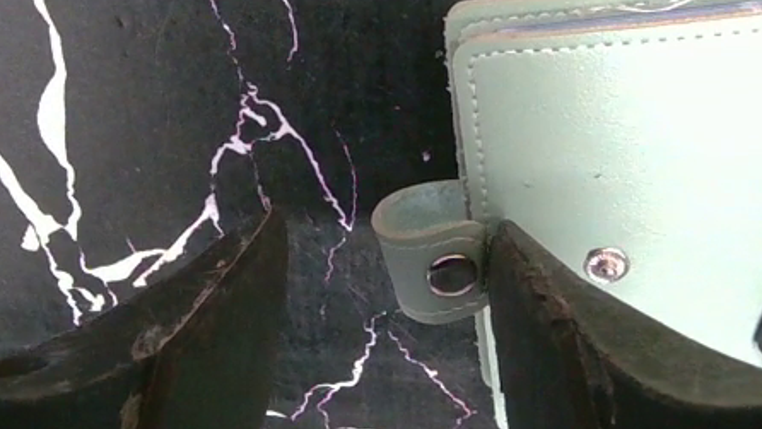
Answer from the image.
| the card holder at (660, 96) sideways correction | 5.0 centimeters to the right |
| forward distance from the jaw tips along the gripper's pointing direction to the card holder | 0.9 centimeters |
